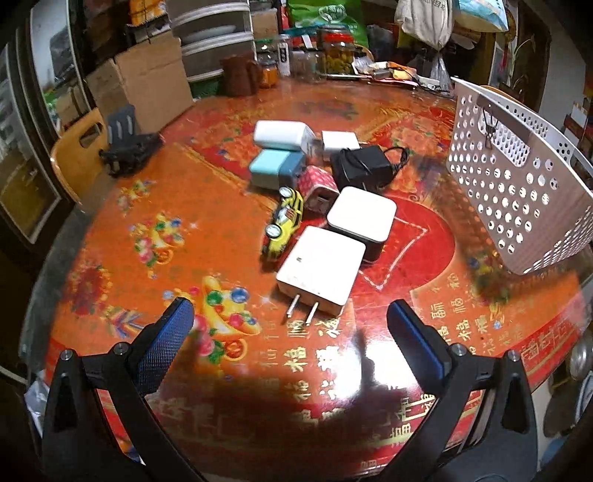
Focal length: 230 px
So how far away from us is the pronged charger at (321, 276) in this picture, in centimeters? 13.9 centimeters or so.
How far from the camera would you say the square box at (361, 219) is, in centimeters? It's 15.9 centimeters away.
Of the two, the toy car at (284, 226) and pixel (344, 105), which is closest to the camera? The toy car at (284, 226) is nearer.
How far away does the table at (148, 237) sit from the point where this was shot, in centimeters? It's roughly 20.9 centimeters from the lens.
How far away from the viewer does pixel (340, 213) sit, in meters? Around 0.164 meters.
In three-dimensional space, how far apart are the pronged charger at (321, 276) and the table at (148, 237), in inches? Roughly 7.3 inches in a straight line.
